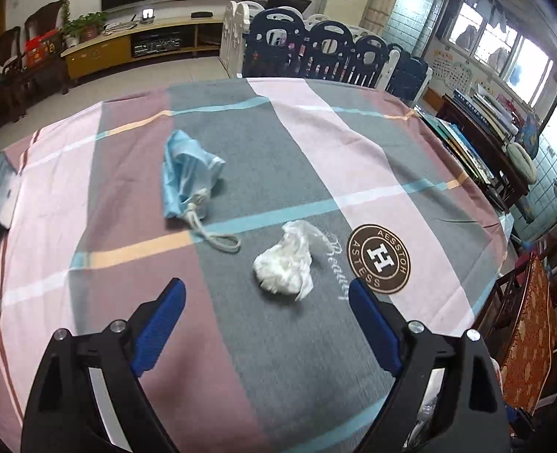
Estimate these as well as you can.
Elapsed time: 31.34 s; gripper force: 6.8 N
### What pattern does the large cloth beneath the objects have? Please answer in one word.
Checked

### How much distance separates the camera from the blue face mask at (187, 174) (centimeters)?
~18.3cm

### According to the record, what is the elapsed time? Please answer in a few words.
31.34 seconds

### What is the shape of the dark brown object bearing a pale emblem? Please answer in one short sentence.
The dark brown object is round.

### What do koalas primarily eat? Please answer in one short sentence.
Koalas primarily eat eucalyptus leaves.

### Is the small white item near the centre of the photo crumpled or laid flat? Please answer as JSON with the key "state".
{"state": "crumpled"}

